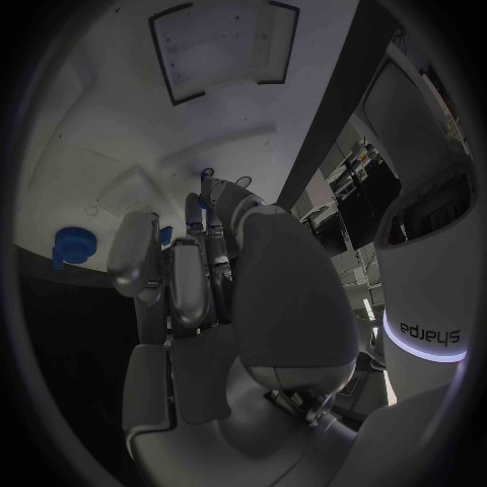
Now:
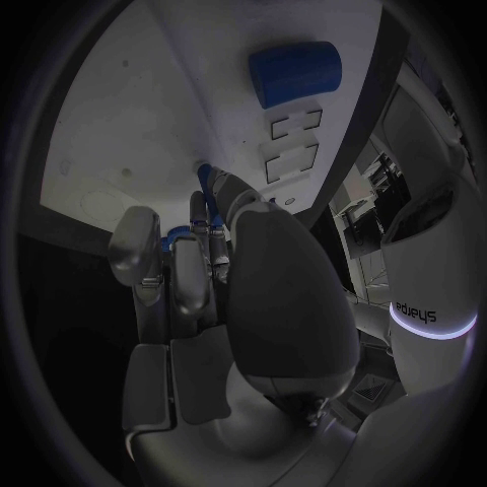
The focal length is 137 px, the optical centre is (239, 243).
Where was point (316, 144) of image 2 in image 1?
[293, 14]
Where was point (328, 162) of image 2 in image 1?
[307, 116]
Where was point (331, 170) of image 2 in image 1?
[309, 138]
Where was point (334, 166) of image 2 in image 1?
[314, 130]
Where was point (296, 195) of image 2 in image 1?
[254, 171]
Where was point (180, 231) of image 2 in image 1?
[63, 236]
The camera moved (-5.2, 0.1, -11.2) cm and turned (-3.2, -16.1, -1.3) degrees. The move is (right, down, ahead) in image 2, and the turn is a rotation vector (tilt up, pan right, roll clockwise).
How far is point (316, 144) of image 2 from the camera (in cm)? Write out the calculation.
In image 1: (293, 14)
Lens distortion: too large to triangulate
Depth by eye ≈ 12.4 cm
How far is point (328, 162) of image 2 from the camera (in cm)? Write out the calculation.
In image 1: (307, 116)
Lens distortion: too large to triangulate
Depth by eye ≈ 19.1 cm
